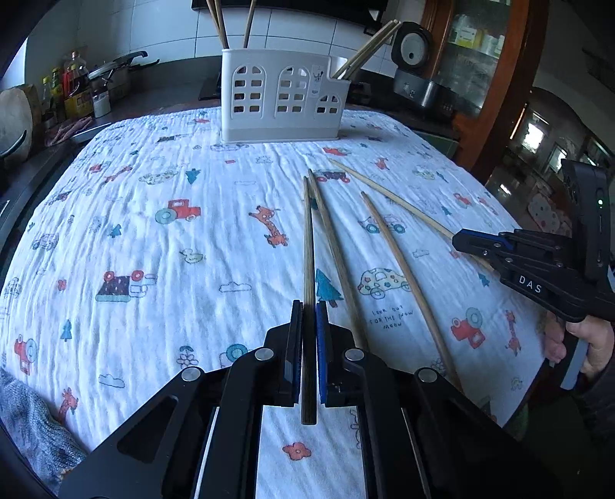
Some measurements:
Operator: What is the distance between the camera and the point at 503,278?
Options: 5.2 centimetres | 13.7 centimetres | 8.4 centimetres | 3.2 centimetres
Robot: 13.7 centimetres
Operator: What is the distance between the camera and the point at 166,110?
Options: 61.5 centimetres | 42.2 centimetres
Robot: 42.2 centimetres
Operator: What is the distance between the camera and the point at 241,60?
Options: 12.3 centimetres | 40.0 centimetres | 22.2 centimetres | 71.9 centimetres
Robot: 22.2 centimetres
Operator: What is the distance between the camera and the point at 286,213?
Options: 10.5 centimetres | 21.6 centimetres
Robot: 21.6 centimetres
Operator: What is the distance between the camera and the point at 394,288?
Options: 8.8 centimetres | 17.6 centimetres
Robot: 17.6 centimetres
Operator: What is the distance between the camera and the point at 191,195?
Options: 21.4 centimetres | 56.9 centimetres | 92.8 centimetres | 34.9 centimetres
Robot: 21.4 centimetres
